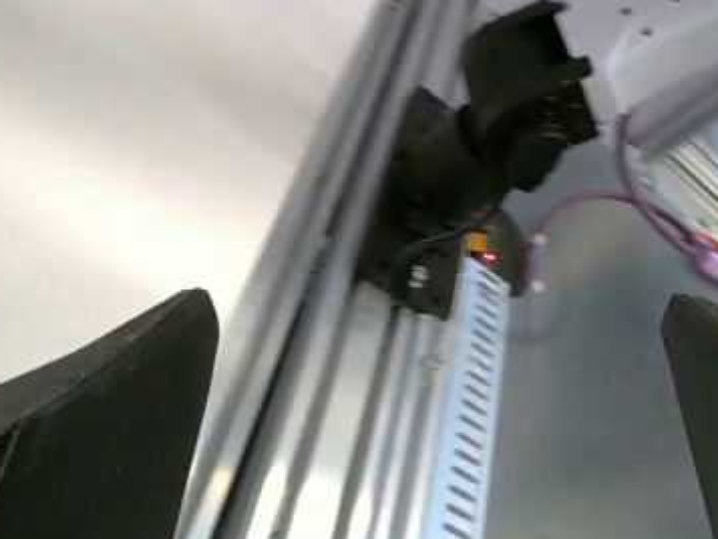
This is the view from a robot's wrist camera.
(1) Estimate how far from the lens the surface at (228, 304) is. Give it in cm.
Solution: 40.3
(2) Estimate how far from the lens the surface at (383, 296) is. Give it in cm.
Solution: 46.8
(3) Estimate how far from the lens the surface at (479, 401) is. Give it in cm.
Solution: 47.2
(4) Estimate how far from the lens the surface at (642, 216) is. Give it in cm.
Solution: 74.4
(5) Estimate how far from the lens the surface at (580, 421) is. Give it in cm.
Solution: 52.4
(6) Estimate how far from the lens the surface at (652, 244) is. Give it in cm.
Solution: 72.7
